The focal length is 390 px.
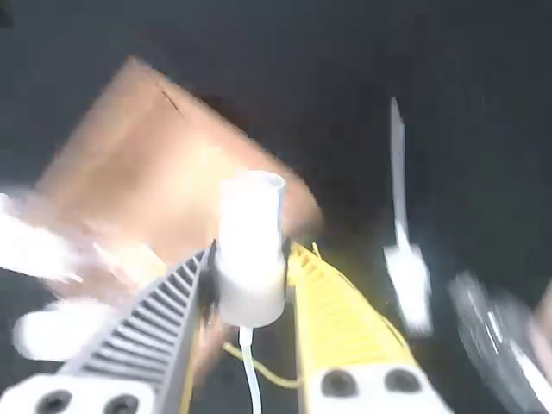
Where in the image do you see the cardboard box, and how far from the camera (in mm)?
(147, 147), 345 mm

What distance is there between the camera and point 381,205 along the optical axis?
0.980ft

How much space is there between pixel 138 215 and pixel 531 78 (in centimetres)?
33.4

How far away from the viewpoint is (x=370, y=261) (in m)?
0.287

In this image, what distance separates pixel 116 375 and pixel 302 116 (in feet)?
0.947

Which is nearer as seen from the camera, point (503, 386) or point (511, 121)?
point (503, 386)

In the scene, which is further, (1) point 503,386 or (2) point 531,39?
(2) point 531,39

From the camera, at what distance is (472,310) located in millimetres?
261

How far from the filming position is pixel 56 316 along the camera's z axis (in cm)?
33.5

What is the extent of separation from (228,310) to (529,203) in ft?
0.814

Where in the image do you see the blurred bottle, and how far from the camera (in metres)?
[500,337], 0.252 metres

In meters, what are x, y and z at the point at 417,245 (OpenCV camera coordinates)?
(0.108, 0.031, 0.283)

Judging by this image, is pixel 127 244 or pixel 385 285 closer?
pixel 385 285

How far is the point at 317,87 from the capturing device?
0.345 meters

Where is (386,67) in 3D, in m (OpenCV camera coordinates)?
(0.102, -0.114, 0.334)

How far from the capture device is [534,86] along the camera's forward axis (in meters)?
0.299

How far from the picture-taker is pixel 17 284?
358 millimetres

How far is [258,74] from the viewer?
36.5 centimetres

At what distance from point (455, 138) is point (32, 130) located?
1.348 ft
